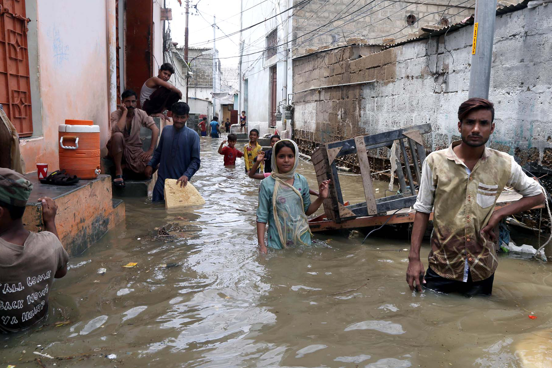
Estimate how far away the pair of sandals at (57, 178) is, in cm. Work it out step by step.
Endpoints: (39, 179), (79, 179)
Physical size ≈ 39.2 cm
Size in pixels = 79 - 39 = 40 px
Focal length ≈ 460 px
Distance = focal length * physical size / size in pixels = 460 * 39.2 / 40 = 450.8 cm
